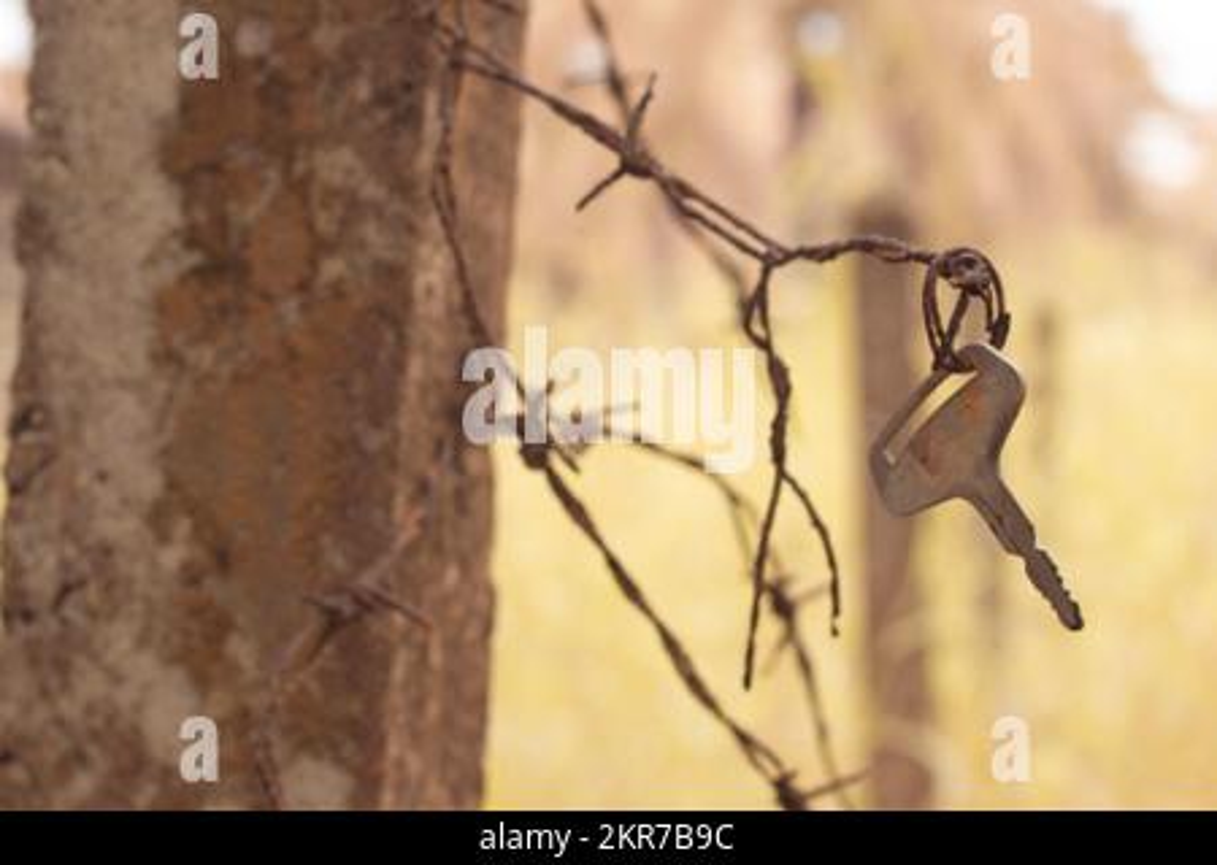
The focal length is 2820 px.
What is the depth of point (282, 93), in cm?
61.9
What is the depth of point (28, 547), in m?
0.635
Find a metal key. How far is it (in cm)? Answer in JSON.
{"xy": [969, 463], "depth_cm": 49.3}
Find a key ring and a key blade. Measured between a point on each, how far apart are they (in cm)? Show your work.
Key ring: pixel (966, 290), depth ≈ 49.5 cm
Key blade: pixel (1023, 544), depth ≈ 47.4 cm
Gap across the image ≈ 4.4 cm
Depth gap = 49.5 − 47.4 = 2.1 cm
Distance = √(gap across the image² + depth gap²) = √(4.4² + 2.1²) = 4.9 cm
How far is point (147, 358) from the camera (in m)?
0.625
